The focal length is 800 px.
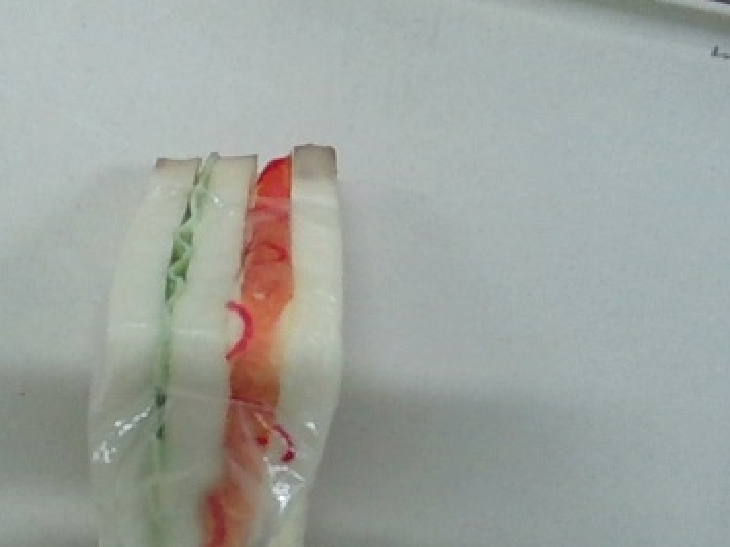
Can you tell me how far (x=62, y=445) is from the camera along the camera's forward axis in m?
0.212

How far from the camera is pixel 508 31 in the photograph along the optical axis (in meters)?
0.244

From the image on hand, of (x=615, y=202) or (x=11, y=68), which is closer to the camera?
(x=11, y=68)

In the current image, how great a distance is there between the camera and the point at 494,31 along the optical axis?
24.3cm

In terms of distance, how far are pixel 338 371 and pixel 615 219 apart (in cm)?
13.2

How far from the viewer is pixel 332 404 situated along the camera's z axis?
155 millimetres

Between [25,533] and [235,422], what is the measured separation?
0.107 meters

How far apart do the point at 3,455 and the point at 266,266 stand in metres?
0.103

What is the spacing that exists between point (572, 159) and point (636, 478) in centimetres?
10.2

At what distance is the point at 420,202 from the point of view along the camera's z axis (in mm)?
238

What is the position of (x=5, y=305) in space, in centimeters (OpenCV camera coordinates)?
(-9.8, 0.9, 20.6)

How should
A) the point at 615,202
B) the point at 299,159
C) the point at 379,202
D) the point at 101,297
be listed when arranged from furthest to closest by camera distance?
the point at 615,202
the point at 379,202
the point at 101,297
the point at 299,159

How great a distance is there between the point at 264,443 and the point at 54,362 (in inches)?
3.72

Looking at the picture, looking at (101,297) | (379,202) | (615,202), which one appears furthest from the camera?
(615,202)

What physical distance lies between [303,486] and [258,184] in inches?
2.98

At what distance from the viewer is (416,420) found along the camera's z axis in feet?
0.786

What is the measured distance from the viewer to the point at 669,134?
26.0cm

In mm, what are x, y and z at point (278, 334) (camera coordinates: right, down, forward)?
(-17, 12, 155)

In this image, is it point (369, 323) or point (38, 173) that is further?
point (369, 323)

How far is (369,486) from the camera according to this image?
236 millimetres

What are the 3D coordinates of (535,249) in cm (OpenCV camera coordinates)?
(5.0, -0.7, 24.8)

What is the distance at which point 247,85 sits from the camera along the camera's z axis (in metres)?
0.223

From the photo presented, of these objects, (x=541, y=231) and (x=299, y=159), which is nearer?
(x=299, y=159)
